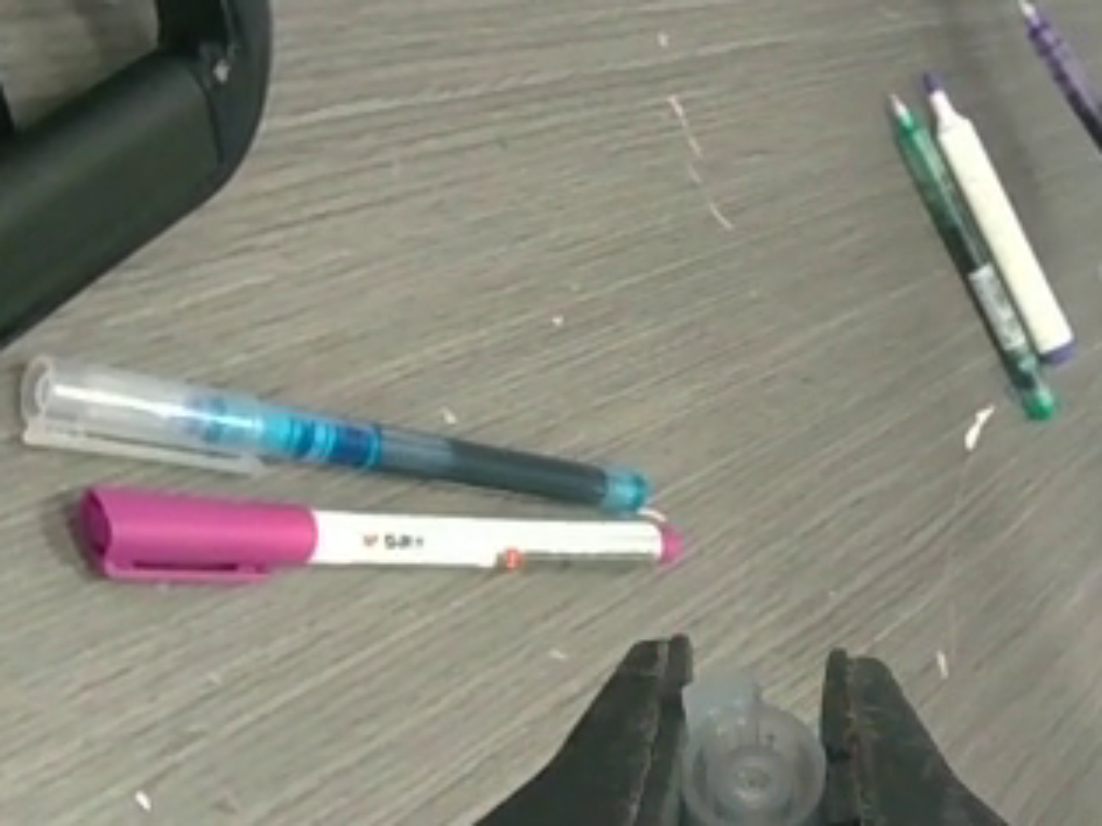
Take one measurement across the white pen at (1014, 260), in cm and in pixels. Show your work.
True span: about 11.0 cm
Endpoints: (928, 77), (1062, 361)
Span in the image = sqrt((1062 - 928)^2 + (361 - 77)^2) = 314 px
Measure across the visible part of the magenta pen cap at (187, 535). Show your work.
True span: about 4.1 cm
Endpoints: (78, 532), (315, 539)
Span in the image = sqrt((315 - 78)^2 + (539 - 532)^2) = 237 px
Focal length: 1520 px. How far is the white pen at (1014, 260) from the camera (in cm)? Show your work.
Depth = focal length * true span / span in the image = 1520 * 11.0 / 314 = 53.2 cm
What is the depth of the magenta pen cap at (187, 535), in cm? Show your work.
Depth = focal length * true span / span in the image = 1520 * 4.1 / 237 = 26.3 cm
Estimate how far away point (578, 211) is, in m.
0.367
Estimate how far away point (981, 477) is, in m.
0.491
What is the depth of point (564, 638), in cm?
33.2
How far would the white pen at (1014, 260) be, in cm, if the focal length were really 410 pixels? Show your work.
Depth = focal length * true span / span in the image = 410 * 11.0 / 314 = 14.4 cm
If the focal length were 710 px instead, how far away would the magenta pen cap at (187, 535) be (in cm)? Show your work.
Depth = focal length * true span / span in the image = 710 * 4.1 / 237 = 12.3 cm
